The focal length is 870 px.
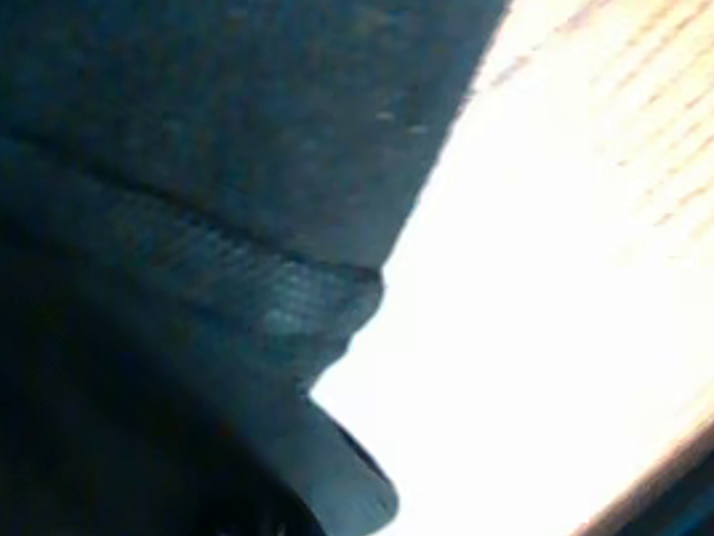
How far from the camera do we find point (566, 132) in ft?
0.47

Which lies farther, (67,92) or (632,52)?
(632,52)

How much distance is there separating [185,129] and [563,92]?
0.211 ft

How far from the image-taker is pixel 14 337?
102mm

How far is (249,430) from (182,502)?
0.043ft

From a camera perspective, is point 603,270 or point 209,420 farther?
point 603,270

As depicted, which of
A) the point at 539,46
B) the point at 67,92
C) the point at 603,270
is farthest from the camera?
the point at 603,270

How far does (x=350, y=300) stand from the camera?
0.392 ft

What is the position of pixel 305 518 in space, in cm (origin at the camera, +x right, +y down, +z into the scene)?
(-0.5, 2.5, 8.7)

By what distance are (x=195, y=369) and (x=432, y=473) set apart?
0.232ft

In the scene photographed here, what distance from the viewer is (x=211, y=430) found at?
111 millimetres

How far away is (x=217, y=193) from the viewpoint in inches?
4.18

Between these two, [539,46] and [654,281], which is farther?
[654,281]

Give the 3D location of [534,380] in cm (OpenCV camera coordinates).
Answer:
(3.2, 2.1, 16.6)

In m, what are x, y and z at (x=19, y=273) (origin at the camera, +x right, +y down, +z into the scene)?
(-0.040, 0.001, 0.100)

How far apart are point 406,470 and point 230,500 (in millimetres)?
53

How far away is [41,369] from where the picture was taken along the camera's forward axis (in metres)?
0.10

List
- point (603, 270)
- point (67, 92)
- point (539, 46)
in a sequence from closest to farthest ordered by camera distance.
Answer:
point (67, 92) → point (539, 46) → point (603, 270)

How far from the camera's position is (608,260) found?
0.526 feet

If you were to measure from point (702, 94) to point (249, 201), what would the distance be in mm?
86

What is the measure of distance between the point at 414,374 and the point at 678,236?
56 mm

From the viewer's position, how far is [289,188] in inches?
4.38

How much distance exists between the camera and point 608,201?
0.503 ft
